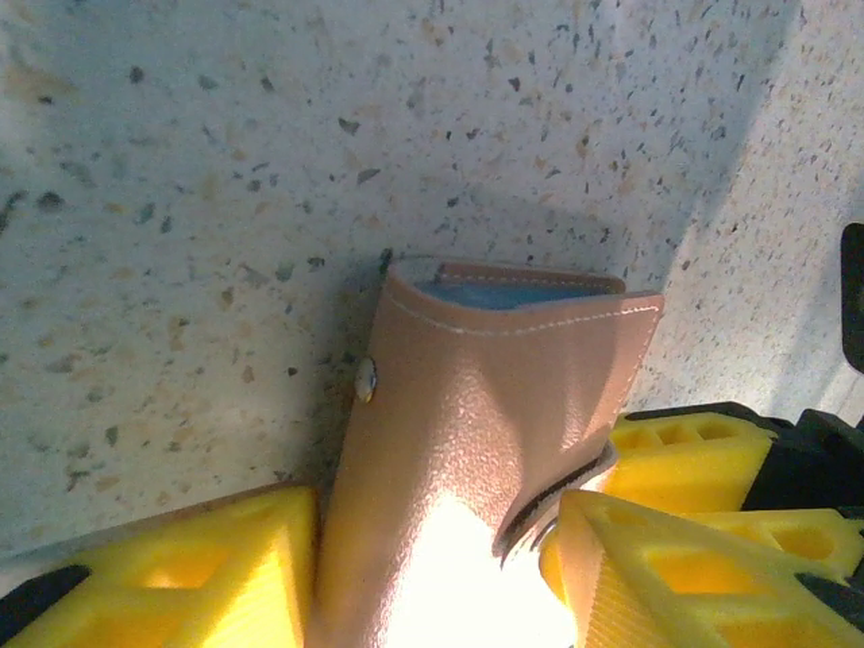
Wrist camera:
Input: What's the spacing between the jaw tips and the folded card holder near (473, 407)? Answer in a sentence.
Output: Measured at the fingertips, my distance to the folded card holder near (473, 407) is 1.1 in.
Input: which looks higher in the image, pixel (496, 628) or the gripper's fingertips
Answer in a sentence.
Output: The gripper's fingertips are higher in the image.
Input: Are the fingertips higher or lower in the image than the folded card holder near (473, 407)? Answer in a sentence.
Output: The fingertips are lower in the image.
